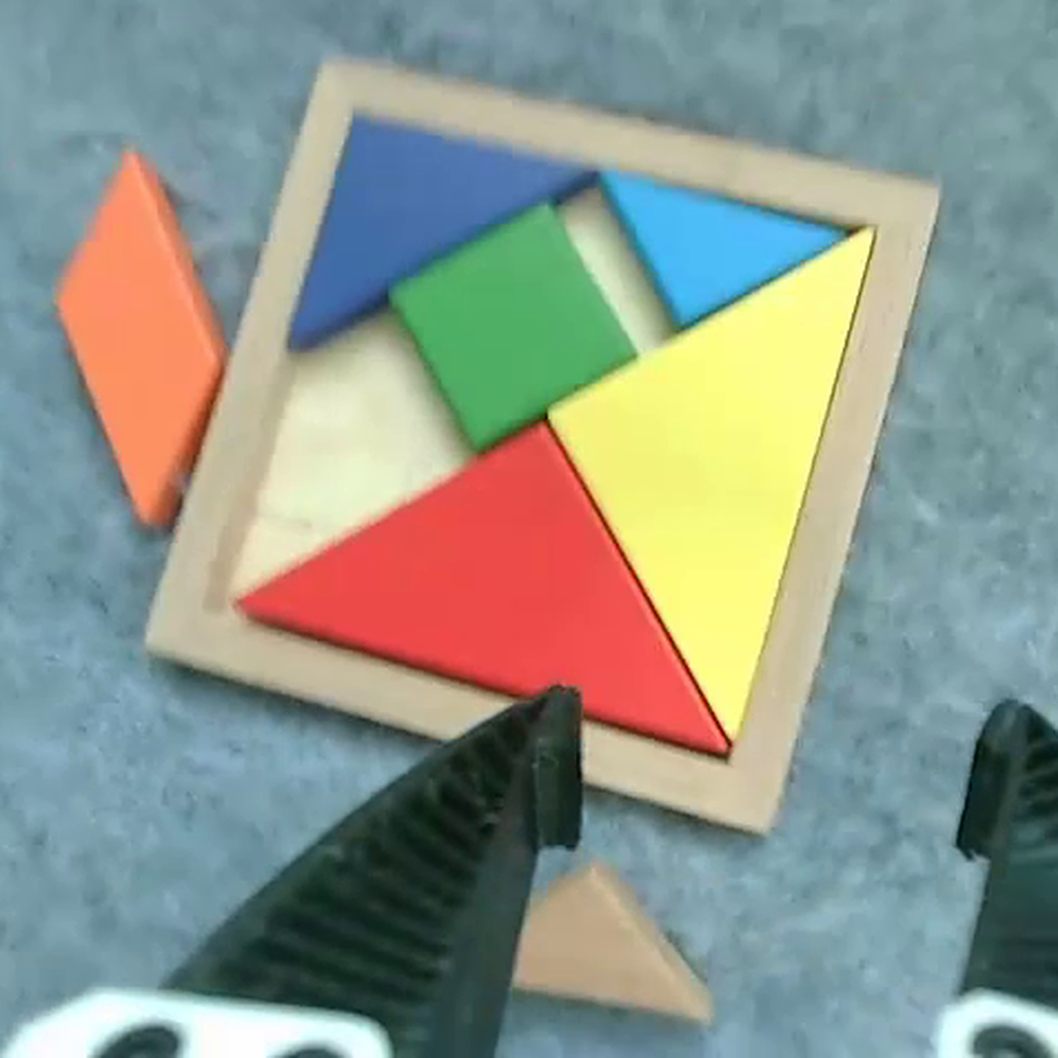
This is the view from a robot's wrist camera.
Tell me the distance from the viewpoint to the large red triangle located at <497, 595>. Answer in inches. Just the number. Answer: 7.1
Please give distance of the small light blue triangle located at <708, 242> from the large red triangle located at <497, 595>. Answer in inches. Just the number. Answer: 3.0
Do you know how wide the green square is? Answer in inches. Just the number. Answer: 1.4
